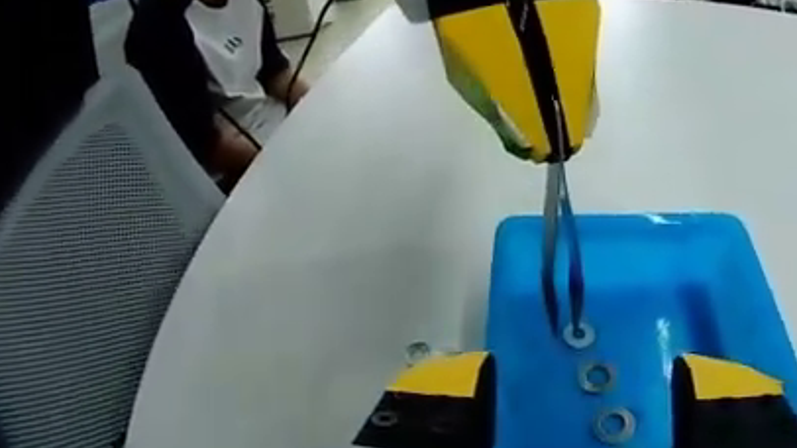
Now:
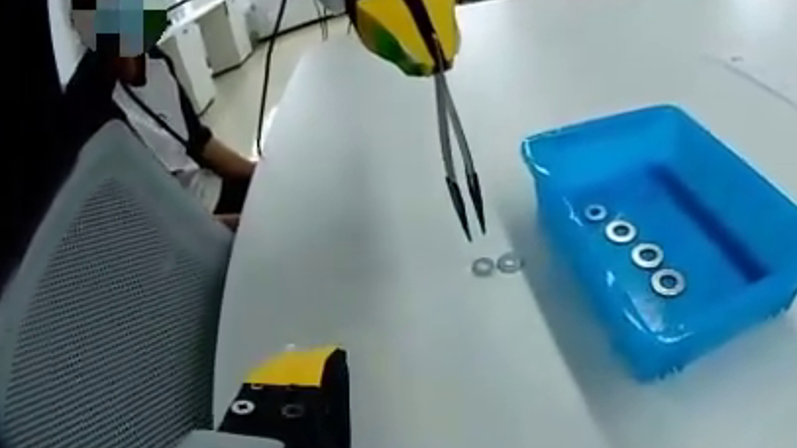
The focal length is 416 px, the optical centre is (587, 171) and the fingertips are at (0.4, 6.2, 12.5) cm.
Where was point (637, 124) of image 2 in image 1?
[679, 231]
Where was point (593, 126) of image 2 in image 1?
[619, 222]
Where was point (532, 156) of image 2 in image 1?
[503, 248]
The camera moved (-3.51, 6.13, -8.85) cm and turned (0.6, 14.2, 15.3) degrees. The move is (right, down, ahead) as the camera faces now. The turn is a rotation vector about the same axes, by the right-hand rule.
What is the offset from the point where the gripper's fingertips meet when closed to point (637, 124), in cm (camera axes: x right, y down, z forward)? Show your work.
Match in image 1: (679, 231)
Lens distortion: small
With the camera's turn undone = (679, 231) rotated by (-0.6, -14.2, -15.3) degrees = (588, 221)
Disparity in y = 221 − 124 = 97 px
Pixels from centre = 221 − 171 = 50 px
Depth = (focal length × move down − pixels from centre × move ahead) / disparity = (416 × 6.13 − 50 × (-8.85)) / 97 = (2550.08 − (-442.5)) / 97 = 2992.58 / 97 = 30.9 cm
Right of the camera = (x − centre x) × depth / focal length = (637 − 587) × 30.9 / 416 = 3.7 cm
Down from the camera = (y − centre y) × depth / focal length = (124 − 171) × 30.9 / 416 = -3.5 cm
From the fingertips = (right, down, depth) − fingertips = (3.7, -3.5, 30.9) − (0.4, 6.2, 12.5) = (3.3, -9.7, 18.4) cm
Is that point where the fingertips would close? no
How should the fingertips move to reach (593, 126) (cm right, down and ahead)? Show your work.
Match in image 1: (619, 222)
Lens distortion: small
With the camera's turn undone = (619, 222) rotated by (-0.6, -14.2, -15.3) degrees = (530, 230)
Disparity in y = 230 − 126 = 104 px
Pixels from centre = 230 − 171 = 59 px
Depth = (focal length × move down − pixels from centre × move ahead) / disparity = (416 × 6.13 − 59 × (-8.85)) / 104 = (2550.08 − (-522.15)) / 104 = 3072.23 / 104 = 29.5 cm
Right of the camera = (x − centre x) × depth / focal length = (593 − 587) × 29.5 / 416 = 0.4 cm
Down from the camera = (y − centre y) × depth / focal length = (126 − 171) × 29.5 / 416 = -3.2 cm
From the fingertips = (right, down, depth) − fingertips = (0.4, -3.2, 29.5) − (0.4, 6.2, 12.5) = (0.0, -9.4, 17.0) cm
Is that point where the fingertips would close? no
